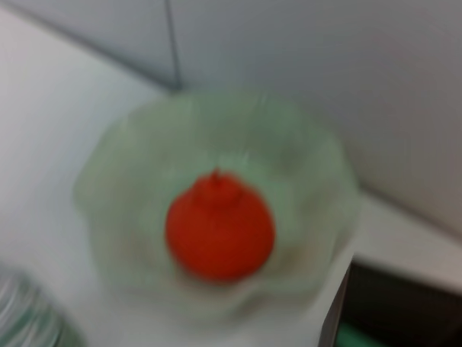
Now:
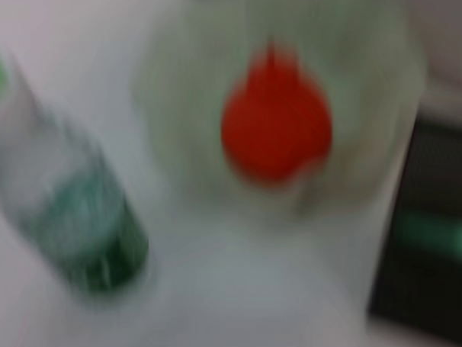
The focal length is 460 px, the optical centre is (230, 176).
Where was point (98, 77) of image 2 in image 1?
[31, 116]
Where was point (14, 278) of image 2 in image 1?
out of view
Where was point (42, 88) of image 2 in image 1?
out of view
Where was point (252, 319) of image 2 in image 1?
out of view
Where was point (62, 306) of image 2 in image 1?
out of view
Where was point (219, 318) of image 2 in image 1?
out of view
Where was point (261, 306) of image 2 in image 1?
out of view
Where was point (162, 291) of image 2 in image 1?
out of view
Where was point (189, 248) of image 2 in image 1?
[121, 323]
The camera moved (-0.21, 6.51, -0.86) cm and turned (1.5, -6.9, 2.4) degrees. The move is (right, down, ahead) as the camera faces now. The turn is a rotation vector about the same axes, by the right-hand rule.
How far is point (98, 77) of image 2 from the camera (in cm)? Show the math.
Same point in image 1: (31, 116)
Lens distortion: small
Corrected for the turn = (31, 116) rotated by (-1.5, 6.9, -2.4) degrees = (92, 137)
Parallax in y = 137 - 77 = 60 px
Pixels from centre = 137 - 176 = -39 px
Depth = (focal length * move down - pixels from centre * move ahead) / parallax = (460 * 6.51 - (-39) * (-0.86)) / 60 = (2994.6 - 33.54) / 60 = 2961.06 / 60 = 49.4 cm
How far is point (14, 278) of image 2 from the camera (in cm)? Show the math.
Same point in image 1: out of view, so can't triangulate
Depth ≈ 36.4 cm
